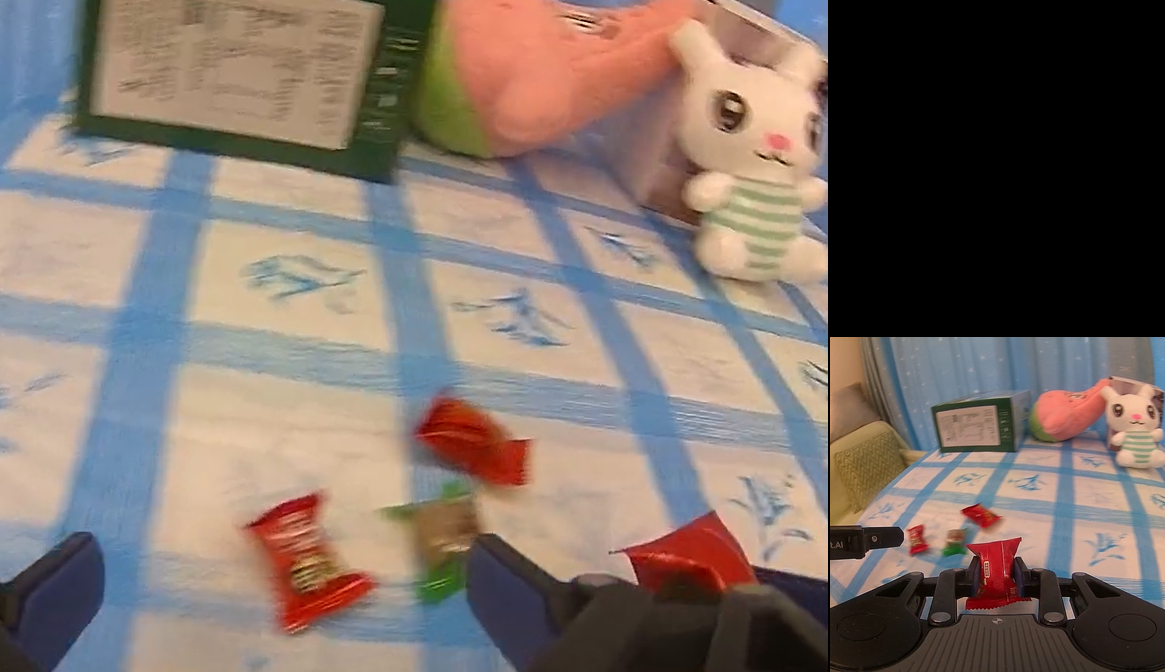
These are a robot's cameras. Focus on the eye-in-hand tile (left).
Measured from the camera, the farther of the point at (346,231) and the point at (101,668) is the point at (346,231).
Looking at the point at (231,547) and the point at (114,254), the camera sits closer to the point at (231,547).
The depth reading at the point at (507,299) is 15 inches.
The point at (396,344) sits 13 inches from the camera.
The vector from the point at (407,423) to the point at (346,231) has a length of 6 inches.
